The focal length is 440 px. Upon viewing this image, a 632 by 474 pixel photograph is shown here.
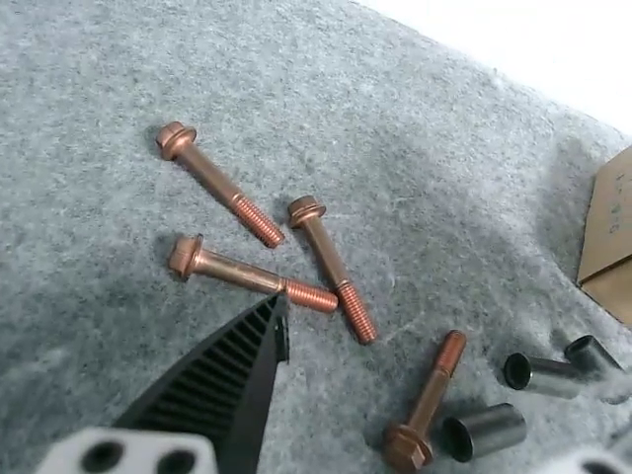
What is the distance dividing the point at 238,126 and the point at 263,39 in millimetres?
89

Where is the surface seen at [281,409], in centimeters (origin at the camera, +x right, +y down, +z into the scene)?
(-1.3, 6.6, 17.1)

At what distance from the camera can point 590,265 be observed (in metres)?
0.285

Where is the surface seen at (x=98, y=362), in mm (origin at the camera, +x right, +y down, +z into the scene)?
(-76, 44, 155)

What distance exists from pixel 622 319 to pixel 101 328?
11.65 inches

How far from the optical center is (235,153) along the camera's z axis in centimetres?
23.3

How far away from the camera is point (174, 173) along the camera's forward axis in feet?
0.690

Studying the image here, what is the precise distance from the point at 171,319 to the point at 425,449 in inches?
4.30

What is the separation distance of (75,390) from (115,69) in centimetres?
16.4

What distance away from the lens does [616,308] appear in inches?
10.94

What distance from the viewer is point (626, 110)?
43.6 cm

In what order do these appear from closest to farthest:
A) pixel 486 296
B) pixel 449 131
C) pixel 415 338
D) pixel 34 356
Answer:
pixel 34 356 < pixel 415 338 < pixel 486 296 < pixel 449 131

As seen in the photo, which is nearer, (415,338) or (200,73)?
(415,338)

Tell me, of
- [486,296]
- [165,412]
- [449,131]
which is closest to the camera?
[165,412]

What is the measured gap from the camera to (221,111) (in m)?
0.246

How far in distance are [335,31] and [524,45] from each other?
0.593 ft

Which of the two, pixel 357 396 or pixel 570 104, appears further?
pixel 570 104

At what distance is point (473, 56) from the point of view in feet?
1.317

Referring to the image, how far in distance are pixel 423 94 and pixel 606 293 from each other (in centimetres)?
18.4

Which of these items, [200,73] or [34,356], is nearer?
[34,356]

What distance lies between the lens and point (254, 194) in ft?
0.732

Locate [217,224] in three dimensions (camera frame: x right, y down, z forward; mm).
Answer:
(-45, -6, 205)

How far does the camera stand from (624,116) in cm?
44.1
